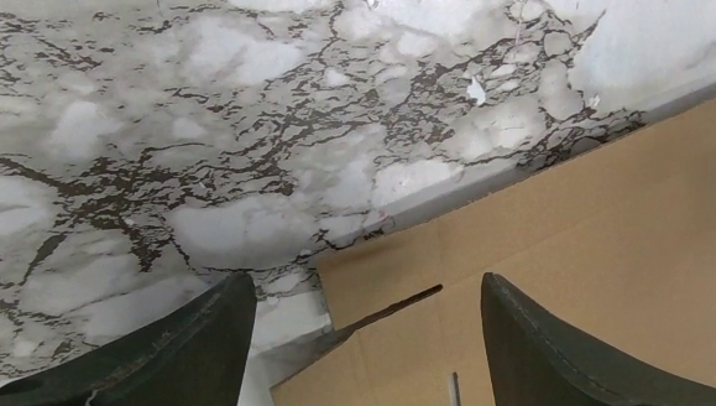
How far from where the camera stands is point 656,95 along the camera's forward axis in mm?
208

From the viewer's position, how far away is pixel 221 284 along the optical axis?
134 millimetres

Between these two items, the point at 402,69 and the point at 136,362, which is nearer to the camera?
the point at 136,362

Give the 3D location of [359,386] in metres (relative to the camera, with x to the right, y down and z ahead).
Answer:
(0.001, 0.064, 0.184)

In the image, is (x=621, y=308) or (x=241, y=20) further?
(x=621, y=308)

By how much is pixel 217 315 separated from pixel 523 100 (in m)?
0.12

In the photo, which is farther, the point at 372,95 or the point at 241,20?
the point at 372,95

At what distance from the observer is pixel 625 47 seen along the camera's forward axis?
0.19 metres

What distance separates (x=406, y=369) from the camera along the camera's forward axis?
0.628 feet

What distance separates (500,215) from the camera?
18.8 cm

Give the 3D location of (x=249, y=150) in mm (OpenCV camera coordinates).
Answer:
(-29, -14, 146)

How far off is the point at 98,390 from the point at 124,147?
0.07 m

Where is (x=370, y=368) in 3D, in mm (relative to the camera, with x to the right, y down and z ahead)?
(4, 57, 184)

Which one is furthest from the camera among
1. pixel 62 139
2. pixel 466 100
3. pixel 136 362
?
pixel 466 100

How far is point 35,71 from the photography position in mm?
121

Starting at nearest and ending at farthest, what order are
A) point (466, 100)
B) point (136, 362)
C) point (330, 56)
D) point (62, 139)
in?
point (136, 362), point (62, 139), point (330, 56), point (466, 100)

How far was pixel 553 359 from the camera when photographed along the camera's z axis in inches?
3.32

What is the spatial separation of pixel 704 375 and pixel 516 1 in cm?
25.6

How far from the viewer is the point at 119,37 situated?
0.12m

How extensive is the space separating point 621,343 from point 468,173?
0.442 ft

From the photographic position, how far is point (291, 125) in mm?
149

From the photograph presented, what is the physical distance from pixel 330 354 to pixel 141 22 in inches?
4.36

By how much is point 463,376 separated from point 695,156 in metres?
0.14
